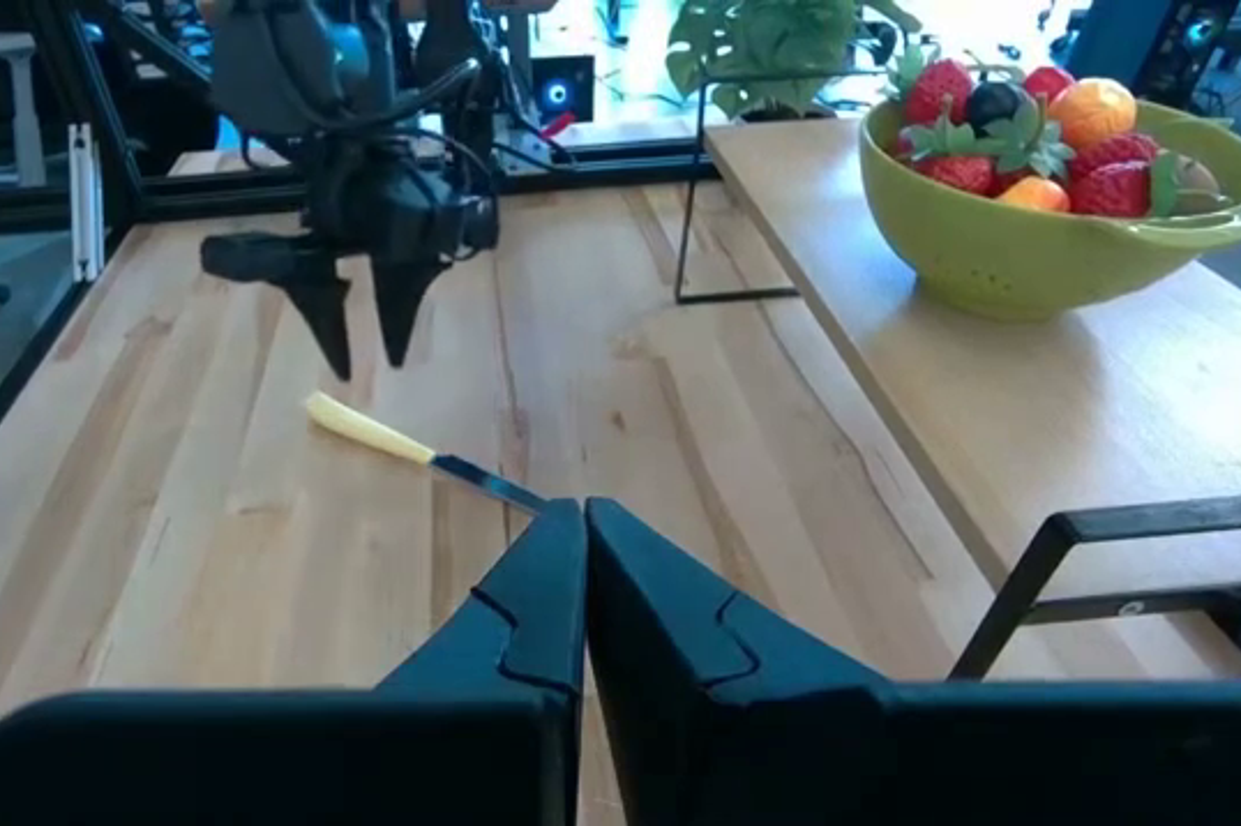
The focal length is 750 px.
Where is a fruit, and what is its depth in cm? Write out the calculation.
Position in the image: (1094, 111)
Endpoints: (1062, 124), (1130, 94)
Span in pixels = sqrt((1130 - 1062)^2 + (124 - 94)^2) = 74 px
True span ≈ 3.0 cm
Distance from the camera = focal length * true span / span in pixels = 750 * 3.0 / 74 = 30.4 cm
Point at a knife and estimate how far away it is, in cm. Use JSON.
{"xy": [335, 416], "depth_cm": 51.5}
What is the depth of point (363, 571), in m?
0.428
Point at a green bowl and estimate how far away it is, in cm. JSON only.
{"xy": [1018, 264], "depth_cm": 28.6}
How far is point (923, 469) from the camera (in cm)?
28.7
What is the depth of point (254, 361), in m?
0.584
